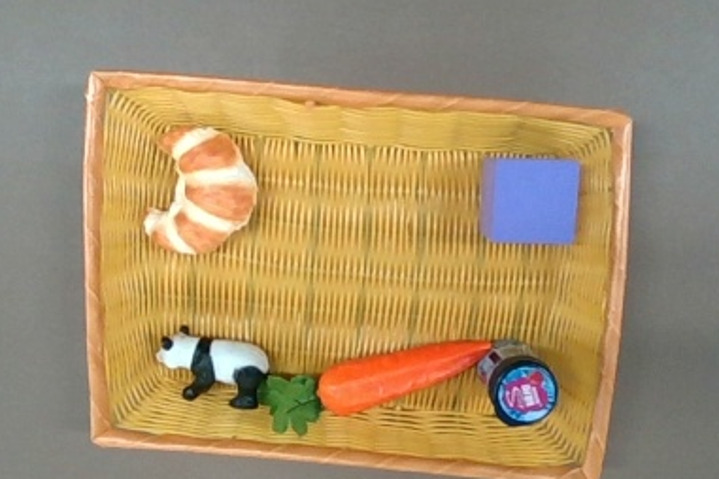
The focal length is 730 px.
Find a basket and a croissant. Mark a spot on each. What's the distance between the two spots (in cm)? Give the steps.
Basket: pixel (361, 257), depth ≈ 59.8 cm
Croissant: pixel (219, 187), depth ≈ 54.5 cm
Offset across the image ≈ 11.8 cm
Depth offset = 59.8 - 54.5 = 5.3 cm
Total distance = sqrt(offset across the image^2 + depth offset^2) = sqrt(11.8^2 + 5.3^2) = 12.9 cm
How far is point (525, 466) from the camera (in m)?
0.561
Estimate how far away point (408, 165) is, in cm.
58.7
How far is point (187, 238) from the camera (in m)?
0.558
